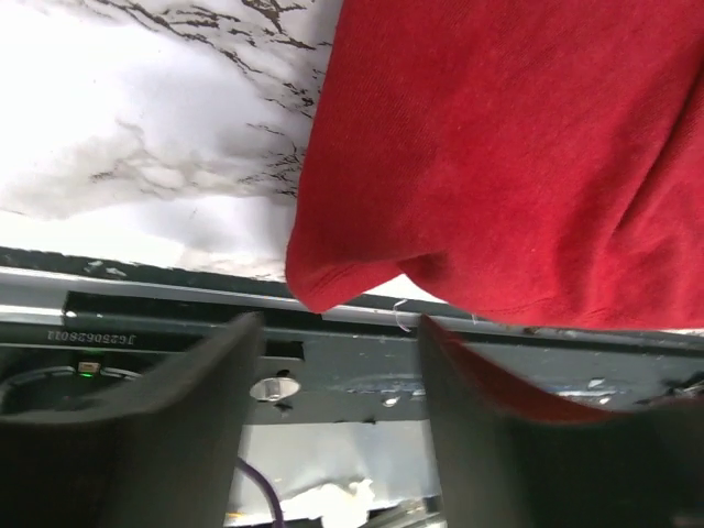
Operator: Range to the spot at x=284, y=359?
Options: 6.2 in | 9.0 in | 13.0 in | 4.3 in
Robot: 9.0 in
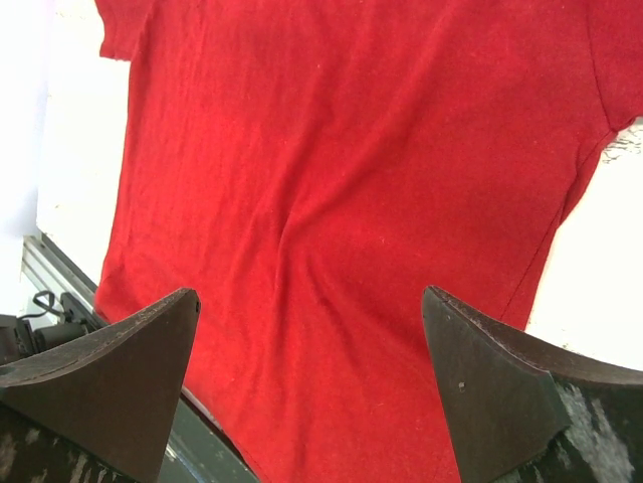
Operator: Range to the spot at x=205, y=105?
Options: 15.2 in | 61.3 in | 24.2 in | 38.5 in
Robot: 15.2 in
